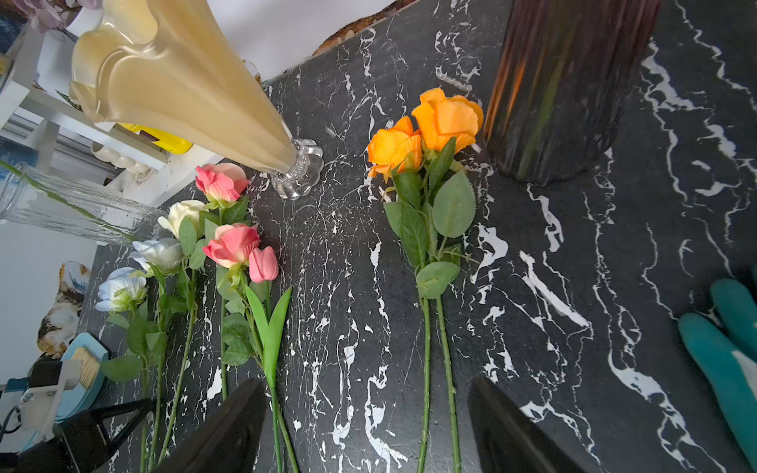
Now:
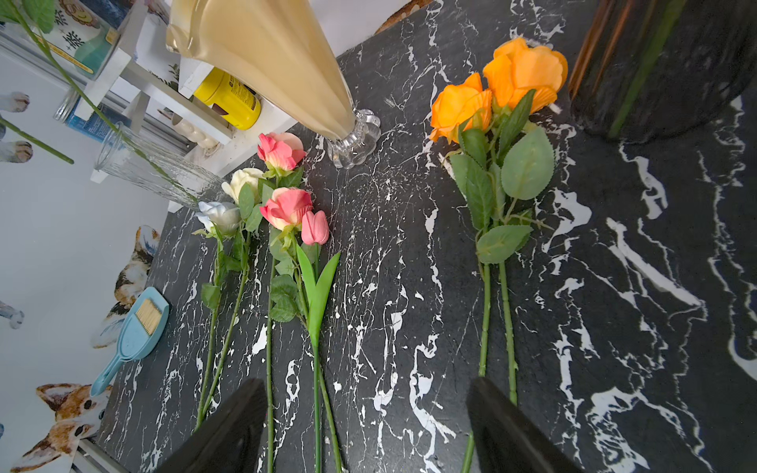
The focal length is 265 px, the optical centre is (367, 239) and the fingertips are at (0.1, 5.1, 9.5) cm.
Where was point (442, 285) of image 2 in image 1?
[388, 317]
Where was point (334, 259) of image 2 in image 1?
[285, 295]
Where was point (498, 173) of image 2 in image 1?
[430, 212]
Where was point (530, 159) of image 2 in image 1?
[455, 200]
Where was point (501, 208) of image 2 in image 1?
[434, 245]
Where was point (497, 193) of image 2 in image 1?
[430, 230]
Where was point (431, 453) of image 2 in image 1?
out of view
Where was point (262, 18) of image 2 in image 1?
[181, 78]
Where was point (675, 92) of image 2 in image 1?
[563, 141]
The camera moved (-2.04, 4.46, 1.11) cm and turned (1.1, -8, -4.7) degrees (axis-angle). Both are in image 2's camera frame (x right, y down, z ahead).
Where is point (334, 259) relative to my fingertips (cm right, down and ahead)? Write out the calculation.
In image 1: (285, 295)
Lens distortion: small, but non-square pixels can throw off triangulation
Depth by eye ≈ 35.0 cm
Right of the camera ≈ -4.4 cm
Down from the camera ≈ 2.4 cm
Offset = (right, down, depth) - fingertips = (-4.4, 2.4, 35.0) - (0.1, 5.1, 9.5) = (-4.5, -2.7, 25.5) cm
Would the fingertips close on that exact spot? no
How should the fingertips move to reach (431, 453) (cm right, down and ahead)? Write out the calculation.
In image 1: out of view, so can't triangulate
Depth by eye ≈ 23.5 cm
Right of the camera ≈ 5.7 cm
Down from the camera ≈ 17.7 cm
Offset = (right, down, depth) - fingertips = (5.7, 17.7, 23.5) - (0.1, 5.1, 9.5) = (5.6, 12.6, 14.0) cm
Would the fingertips close on that exact spot? no
